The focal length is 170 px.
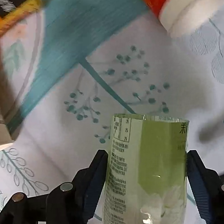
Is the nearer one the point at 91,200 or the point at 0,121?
the point at 91,200

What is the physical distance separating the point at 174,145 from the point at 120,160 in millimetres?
32

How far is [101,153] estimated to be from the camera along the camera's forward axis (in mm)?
113

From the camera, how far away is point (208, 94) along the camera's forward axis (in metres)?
0.14

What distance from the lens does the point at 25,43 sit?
14.8 cm

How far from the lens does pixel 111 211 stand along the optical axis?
0.10 m

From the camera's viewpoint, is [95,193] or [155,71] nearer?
[95,193]

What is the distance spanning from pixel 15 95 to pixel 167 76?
0.14m

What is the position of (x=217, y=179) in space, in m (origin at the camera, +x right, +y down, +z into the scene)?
(0.055, 0.037, 0.075)

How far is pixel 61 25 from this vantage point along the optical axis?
0.14 m

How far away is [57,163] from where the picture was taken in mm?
152

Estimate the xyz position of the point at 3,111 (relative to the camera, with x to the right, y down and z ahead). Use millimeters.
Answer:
(-112, 0, 152)

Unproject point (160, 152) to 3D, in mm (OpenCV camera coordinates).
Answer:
(26, 22, 90)

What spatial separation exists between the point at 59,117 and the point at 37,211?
3.54 inches

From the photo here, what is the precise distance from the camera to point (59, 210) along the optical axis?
64mm

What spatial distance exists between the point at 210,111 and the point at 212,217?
0.11 m

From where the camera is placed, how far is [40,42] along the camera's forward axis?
146 millimetres

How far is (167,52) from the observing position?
140 millimetres

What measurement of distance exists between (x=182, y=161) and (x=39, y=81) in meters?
0.14

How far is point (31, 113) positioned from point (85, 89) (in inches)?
2.28

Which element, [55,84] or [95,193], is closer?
[95,193]
